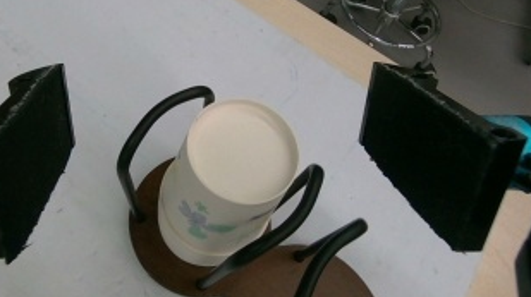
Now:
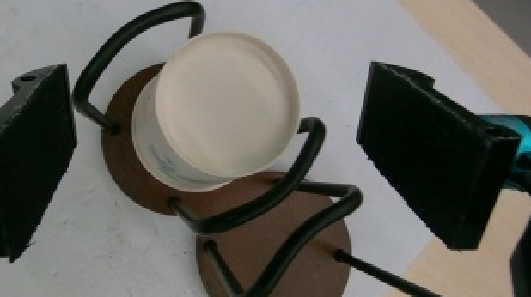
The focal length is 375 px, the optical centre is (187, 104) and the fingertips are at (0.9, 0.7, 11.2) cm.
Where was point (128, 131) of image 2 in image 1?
[154, 215]
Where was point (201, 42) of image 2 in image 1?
[216, 108]
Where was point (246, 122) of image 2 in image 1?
[258, 166]
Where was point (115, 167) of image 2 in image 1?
[144, 253]
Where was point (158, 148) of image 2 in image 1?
[190, 197]
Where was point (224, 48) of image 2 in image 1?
[234, 112]
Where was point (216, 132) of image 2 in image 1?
[236, 174]
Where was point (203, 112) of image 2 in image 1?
[224, 159]
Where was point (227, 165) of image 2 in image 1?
[249, 198]
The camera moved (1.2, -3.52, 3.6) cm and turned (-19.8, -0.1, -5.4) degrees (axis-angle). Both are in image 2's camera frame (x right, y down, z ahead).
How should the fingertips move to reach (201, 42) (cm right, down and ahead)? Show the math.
In image 1: (216, 108)
Lens distortion: small
With the camera's turn undone = (216, 108) rotated by (19.8, 0.1, 5.4) degrees = (224, -23)
Parallax in y = -23 - 42 = -65 px
Pixels from centre = -23 - 104 = -127 px
Depth = (focal length * move down - pixels from centre * move ahead) / parallax = (375 * (-3.52) - (-127) * 3.6) / (-65) = (-1320 - (-457.2)) / (-65) = -862.8 / (-65) = 13.3 cm
Right of the camera = (x - centre x) * depth / focal length = (201 - 187) * 13.3 / 375 = 0.5 cm
Down from the camera = (y - centre y) * depth / focal length = (42 - 104) * 13.3 / 375 = -2.2 cm
From the fingertips = (right, down, depth) - fingertips = (0.5, -2.2, 13.3) - (0.9, 0.7, 11.2) = (-0.4, -2.9, 2.1) cm
Would closing now pinch that exact spot? no
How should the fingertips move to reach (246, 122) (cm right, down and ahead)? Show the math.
In image 1: (258, 166)
Lens distortion: small
With the camera's turn undone = (258, 166) rotated by (19.8, 0.1, 5.4) degrees = (259, 42)
Parallax in y = 42 - 122 = -80 px
Pixels from centre = 42 - 104 = -62 px
Depth = (focal length * move down - pixels from centre * move ahead) / parallax = (375 * (-3.52) - (-62) * 3.6) / (-80) = (-1320 - (-223.2)) / (-80) = -1096.8 / (-80) = 13.7 cm
Right of the camera = (x - centre x) * depth / focal length = (246 - 187) * 13.7 / 375 = 2.2 cm
Down from the camera = (y - centre y) * depth / focal length = (122 - 104) * 13.7 / 375 = 0.7 cm
From the fingertips = (right, down, depth) - fingertips = (2.2, 0.7, 13.7) - (0.9, 0.7, 11.2) = (1.3, 0.0, 2.5) cm
Would closing now pinch that exact spot? no
